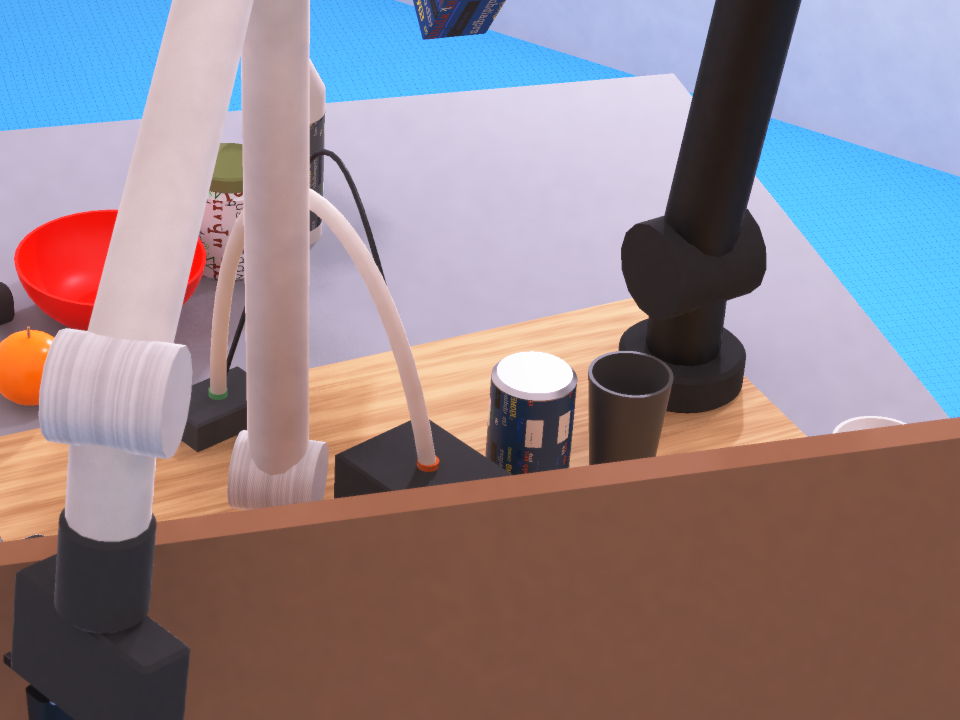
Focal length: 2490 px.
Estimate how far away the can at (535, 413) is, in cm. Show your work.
Actual size: about 6.4 cm
Edges: (489, 410), (573, 416)
Apparent size = sqrt((573 - 489)^2 + (416 - 410)^2) = 84 px
Depth = focal length * actual size / apparent size = 2490 * 6.4 / 84 = 189.7 cm
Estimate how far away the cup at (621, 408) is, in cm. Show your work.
Actual size: about 5.9 cm
Edges: (589, 408), (666, 408)
Apparent size = 666 - 589 = 77 px
Depth = focal length * actual size / apparent size = 2490 * 5.9 / 77 = 190.8 cm
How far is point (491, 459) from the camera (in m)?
1.920
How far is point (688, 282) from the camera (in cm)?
200.8
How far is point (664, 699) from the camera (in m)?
1.482
